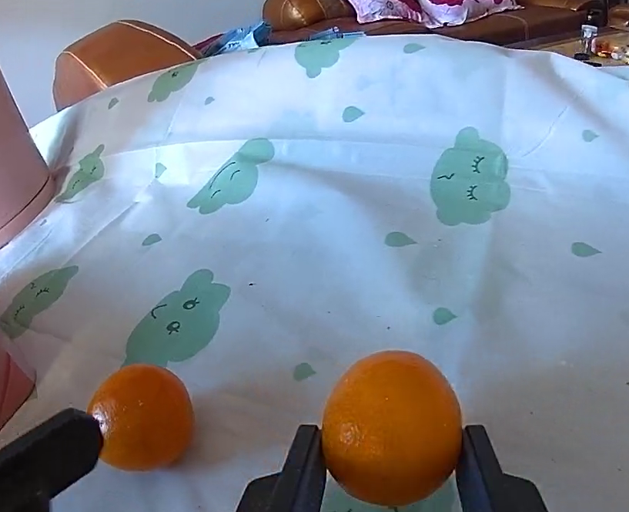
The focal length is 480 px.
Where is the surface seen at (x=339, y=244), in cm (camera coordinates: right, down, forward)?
(1.2, -0.6, 22.2)

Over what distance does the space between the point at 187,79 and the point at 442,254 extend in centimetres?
26.4

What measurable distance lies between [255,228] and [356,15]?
2.17 m

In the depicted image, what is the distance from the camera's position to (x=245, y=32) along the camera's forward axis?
132.6 cm

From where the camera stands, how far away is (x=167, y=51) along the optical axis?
47.17 inches

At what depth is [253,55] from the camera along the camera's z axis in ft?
1.10

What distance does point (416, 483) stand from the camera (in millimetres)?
96

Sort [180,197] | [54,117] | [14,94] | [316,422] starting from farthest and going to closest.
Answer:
[14,94] → [54,117] → [180,197] → [316,422]

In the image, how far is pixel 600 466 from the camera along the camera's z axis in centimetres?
11.1

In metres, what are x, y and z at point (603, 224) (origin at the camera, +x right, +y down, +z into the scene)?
(0.138, -0.019, 0.199)

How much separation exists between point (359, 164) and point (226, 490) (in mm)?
192

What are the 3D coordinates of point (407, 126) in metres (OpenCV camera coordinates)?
(0.053, -0.078, 0.271)

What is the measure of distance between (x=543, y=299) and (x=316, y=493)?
123mm

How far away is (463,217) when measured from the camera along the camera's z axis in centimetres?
22.3

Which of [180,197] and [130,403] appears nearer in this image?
[130,403]

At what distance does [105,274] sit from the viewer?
10.04 inches

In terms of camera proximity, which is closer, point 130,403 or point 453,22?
point 130,403

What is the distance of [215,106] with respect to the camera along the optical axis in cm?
33.3

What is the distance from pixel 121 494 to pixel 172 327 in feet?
0.27

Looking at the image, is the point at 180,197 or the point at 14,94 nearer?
the point at 180,197

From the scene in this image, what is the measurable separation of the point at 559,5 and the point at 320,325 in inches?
130.26

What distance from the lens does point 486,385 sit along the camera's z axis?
0.15 meters

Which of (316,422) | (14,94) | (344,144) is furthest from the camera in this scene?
(14,94)
